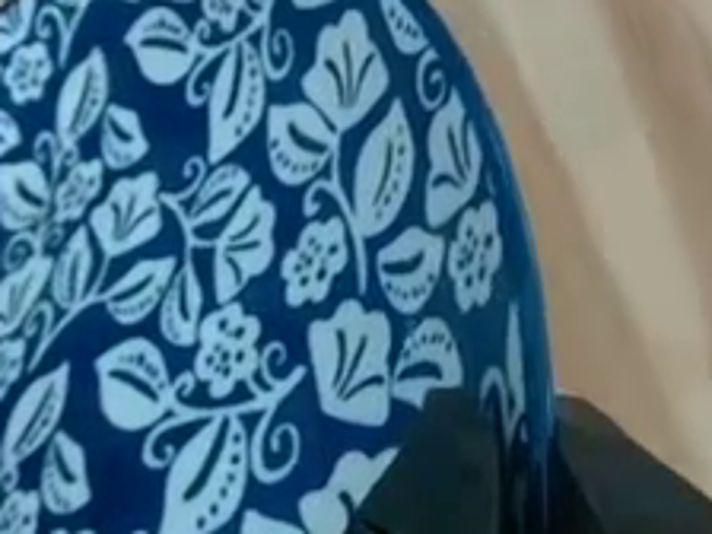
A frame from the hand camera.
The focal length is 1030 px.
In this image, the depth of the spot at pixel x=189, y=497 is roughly sixteen centimetres.
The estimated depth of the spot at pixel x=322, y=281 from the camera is fifteen centimetres.
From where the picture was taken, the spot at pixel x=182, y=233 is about eighteen centimetres away.
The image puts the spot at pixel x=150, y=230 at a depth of eighteen centimetres.
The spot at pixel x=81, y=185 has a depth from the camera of twenty centimetres.
